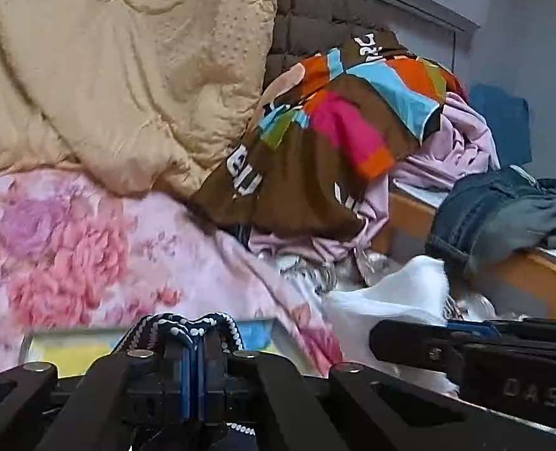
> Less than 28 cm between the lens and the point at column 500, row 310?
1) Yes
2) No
2) No
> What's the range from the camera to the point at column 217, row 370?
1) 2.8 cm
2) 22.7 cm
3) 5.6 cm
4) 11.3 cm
4) 11.3 cm
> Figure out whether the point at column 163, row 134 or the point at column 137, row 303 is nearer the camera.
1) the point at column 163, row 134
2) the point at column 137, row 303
2) the point at column 137, row 303
